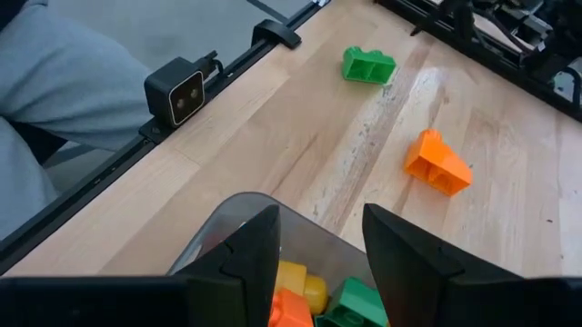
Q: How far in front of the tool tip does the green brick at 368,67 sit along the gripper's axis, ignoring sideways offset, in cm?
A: approximately 30.9 centimeters
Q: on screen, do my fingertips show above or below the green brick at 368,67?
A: below
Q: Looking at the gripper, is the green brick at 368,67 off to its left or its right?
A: right
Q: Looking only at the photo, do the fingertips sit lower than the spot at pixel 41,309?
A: no
